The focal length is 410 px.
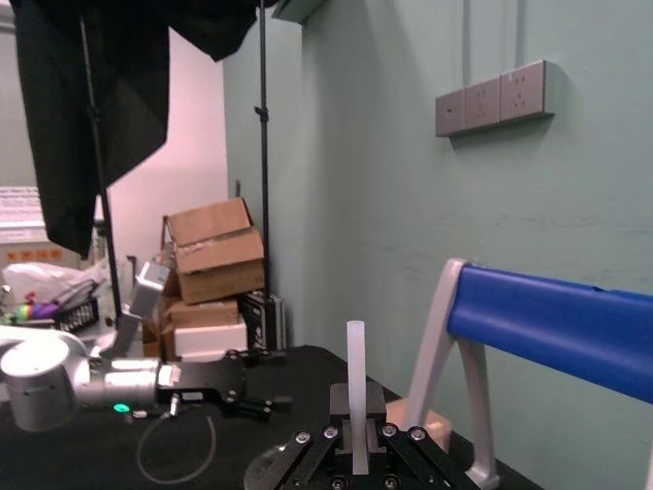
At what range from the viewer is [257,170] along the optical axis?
2136 millimetres

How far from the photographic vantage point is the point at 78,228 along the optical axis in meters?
1.198

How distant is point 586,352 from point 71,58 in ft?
4.456

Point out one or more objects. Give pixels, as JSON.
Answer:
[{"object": "stirring rod", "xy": [355, 390]}]

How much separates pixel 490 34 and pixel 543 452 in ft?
2.702

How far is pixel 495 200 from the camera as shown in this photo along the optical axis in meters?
0.818

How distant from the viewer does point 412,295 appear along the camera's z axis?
106.4 cm

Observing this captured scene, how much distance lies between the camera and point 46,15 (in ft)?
3.549

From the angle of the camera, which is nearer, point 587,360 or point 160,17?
point 587,360

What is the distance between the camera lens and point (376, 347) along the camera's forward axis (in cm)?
122.6

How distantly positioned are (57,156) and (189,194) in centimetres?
150.3

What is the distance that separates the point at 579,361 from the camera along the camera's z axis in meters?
0.293

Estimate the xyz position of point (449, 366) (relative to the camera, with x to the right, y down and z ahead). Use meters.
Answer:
(0.293, 0.291, 0.959)

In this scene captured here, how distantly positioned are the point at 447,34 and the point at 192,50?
2.075 metres

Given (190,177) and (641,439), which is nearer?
(641,439)

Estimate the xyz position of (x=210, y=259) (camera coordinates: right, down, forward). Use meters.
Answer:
(-0.522, 0.066, 1.844)

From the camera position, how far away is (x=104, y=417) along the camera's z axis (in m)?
0.624

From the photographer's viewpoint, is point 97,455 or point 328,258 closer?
point 97,455
